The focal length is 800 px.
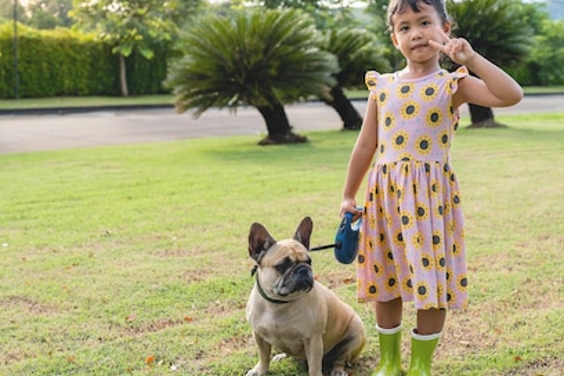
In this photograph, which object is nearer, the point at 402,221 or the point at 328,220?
the point at 402,221

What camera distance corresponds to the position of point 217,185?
9429mm

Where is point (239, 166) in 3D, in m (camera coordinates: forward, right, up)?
(11.27, -0.59, 0.30)

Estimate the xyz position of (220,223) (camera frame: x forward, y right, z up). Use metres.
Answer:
(7.29, -0.56, -0.32)

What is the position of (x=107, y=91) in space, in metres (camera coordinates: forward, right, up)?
(32.83, -7.20, 3.96)

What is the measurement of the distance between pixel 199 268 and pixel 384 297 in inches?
88.4

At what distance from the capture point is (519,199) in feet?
27.0

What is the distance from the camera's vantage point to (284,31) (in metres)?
13.9

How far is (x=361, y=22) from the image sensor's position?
30.4 metres

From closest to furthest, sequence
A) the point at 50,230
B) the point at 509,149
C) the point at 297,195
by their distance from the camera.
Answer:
1. the point at 50,230
2. the point at 297,195
3. the point at 509,149

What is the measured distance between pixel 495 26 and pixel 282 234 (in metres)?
11.1

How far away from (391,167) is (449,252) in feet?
1.52

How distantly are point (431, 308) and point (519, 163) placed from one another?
7.84 metres

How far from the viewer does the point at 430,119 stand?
352 cm

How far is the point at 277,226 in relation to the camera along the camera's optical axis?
715 cm

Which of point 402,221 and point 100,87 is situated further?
point 100,87

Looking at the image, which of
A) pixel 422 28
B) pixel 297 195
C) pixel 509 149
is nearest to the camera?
pixel 422 28

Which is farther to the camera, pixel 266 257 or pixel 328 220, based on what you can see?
pixel 328 220

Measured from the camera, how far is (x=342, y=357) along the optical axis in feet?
13.0

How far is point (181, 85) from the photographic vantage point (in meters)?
14.0

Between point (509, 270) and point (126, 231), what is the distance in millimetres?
3246

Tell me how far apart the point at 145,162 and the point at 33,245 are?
5.49 metres

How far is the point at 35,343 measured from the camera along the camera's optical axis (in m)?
4.33
